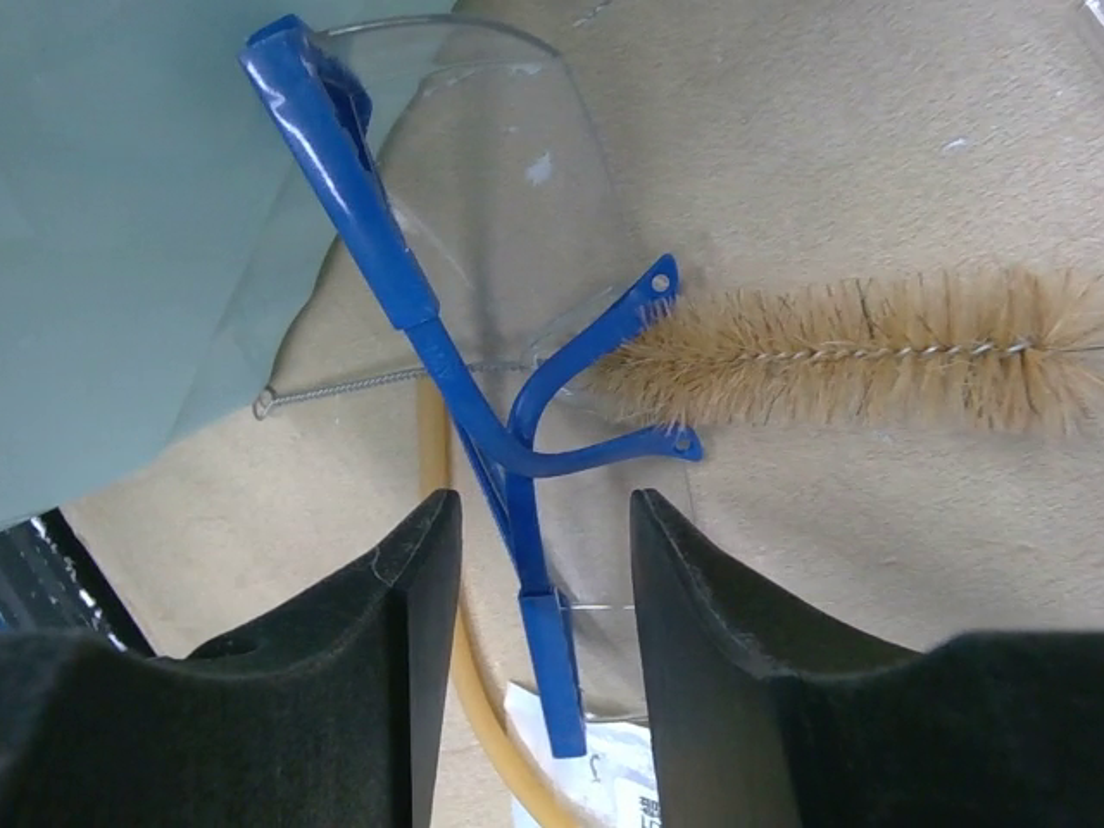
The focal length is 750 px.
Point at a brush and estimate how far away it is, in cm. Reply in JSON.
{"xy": [956, 349], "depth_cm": 13.8}
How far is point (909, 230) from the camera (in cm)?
13.8
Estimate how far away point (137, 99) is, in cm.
9.8
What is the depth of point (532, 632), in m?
0.156
